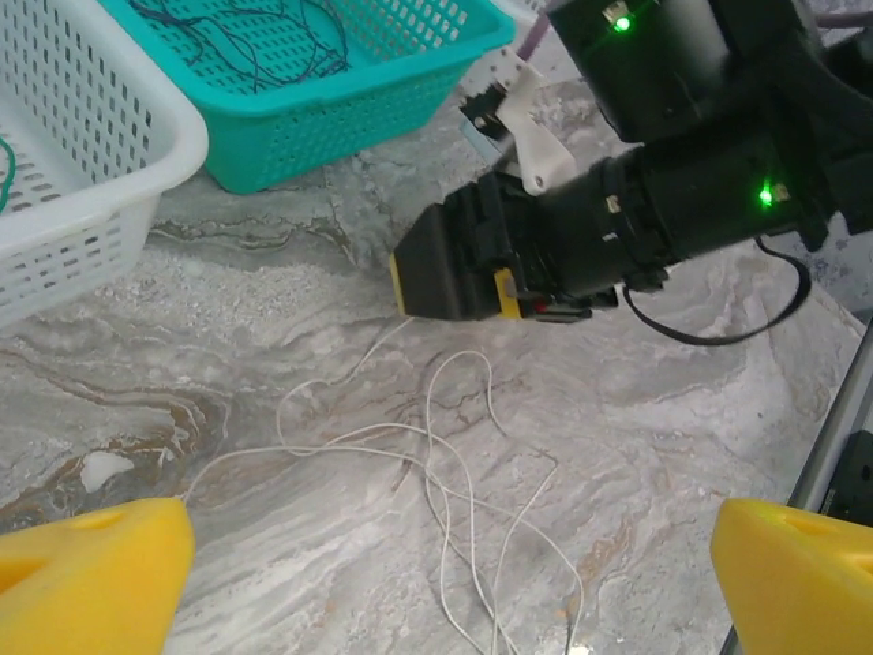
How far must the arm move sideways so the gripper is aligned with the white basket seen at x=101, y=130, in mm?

left 189mm

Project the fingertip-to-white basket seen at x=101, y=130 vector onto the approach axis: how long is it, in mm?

234mm

